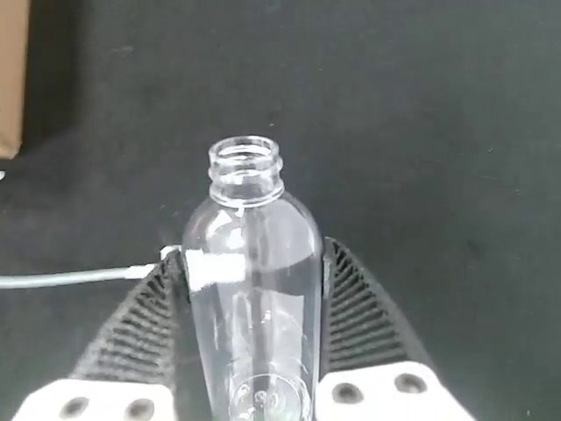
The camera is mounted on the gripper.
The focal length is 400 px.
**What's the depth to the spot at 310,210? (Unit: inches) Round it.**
around 9 in

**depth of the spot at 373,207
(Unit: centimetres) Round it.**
around 23 cm

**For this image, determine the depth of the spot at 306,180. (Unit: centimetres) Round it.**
around 23 cm

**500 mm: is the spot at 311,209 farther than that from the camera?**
no

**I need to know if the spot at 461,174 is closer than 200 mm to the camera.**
no

